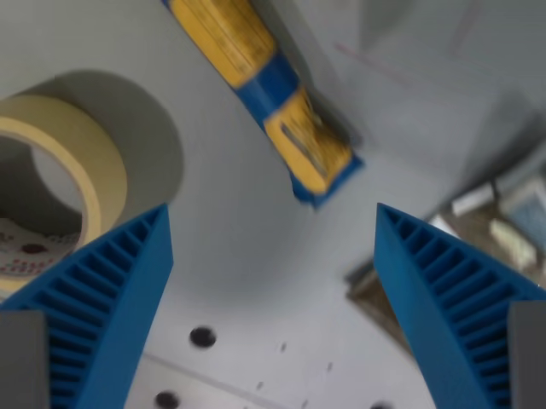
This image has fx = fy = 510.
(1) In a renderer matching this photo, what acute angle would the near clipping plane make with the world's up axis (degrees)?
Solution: 68
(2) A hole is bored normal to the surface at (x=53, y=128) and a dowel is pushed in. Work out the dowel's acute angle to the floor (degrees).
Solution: 1
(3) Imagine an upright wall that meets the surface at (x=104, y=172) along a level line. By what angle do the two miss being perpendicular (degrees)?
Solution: 89
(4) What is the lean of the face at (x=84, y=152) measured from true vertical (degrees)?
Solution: 1
